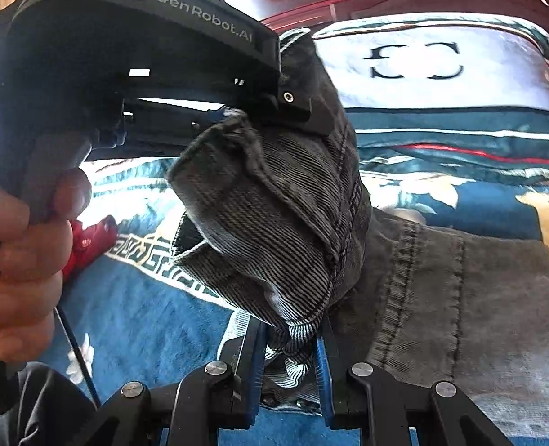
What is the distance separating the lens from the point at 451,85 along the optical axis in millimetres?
334

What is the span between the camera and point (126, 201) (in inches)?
25.84

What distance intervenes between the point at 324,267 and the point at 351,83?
44.2 cm

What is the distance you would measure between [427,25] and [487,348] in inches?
21.95

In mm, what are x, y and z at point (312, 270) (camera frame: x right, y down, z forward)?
(14, 17, 100)

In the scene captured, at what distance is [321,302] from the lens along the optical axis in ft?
0.331

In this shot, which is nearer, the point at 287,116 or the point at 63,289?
the point at 287,116

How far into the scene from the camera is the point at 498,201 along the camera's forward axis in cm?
25.2

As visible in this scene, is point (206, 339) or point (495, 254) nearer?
point (495, 254)

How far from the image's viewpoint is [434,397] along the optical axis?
0.055 meters

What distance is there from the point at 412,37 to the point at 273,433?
2.028ft

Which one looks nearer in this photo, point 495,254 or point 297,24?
point 495,254

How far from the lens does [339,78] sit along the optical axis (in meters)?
0.450

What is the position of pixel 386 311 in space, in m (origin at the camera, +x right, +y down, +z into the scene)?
(0.091, 0.071, 0.204)

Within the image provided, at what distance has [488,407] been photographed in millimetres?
112

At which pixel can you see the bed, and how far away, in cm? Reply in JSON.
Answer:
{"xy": [153, 327], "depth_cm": 28.8}

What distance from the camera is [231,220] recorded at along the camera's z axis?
0.288 feet

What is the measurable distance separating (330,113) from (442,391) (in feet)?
0.404
